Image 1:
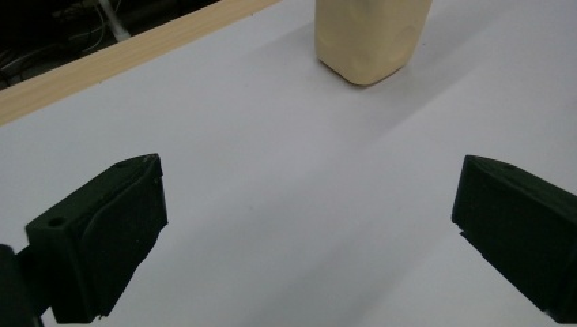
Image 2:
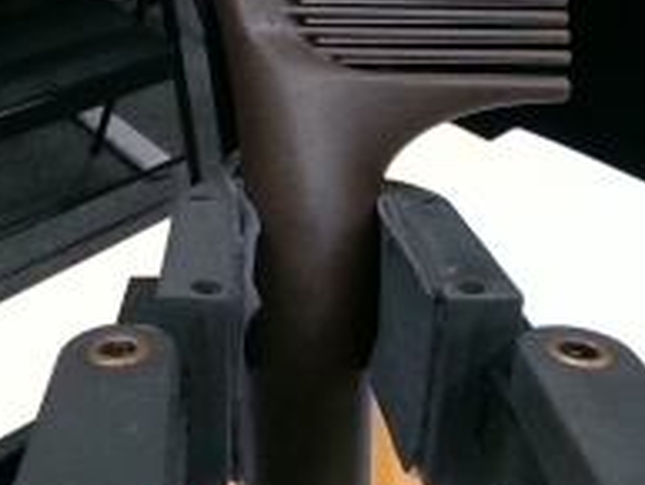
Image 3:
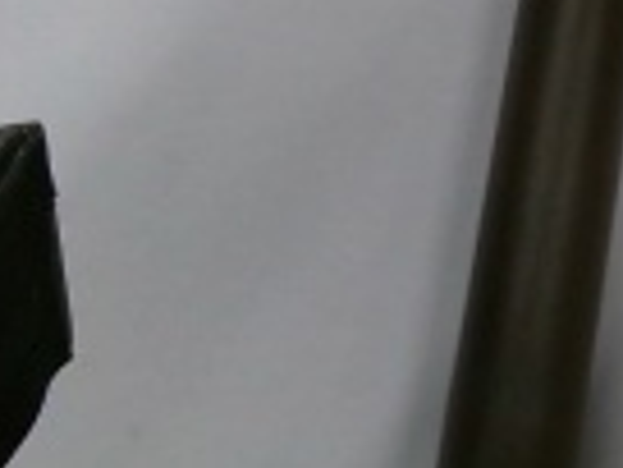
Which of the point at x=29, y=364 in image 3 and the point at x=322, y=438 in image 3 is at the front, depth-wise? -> The point at x=29, y=364 in image 3.
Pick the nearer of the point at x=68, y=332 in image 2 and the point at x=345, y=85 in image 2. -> The point at x=345, y=85 in image 2.
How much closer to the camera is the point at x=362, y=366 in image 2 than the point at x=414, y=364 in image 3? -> 4.9 cm.
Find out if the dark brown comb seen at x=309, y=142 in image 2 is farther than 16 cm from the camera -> No.
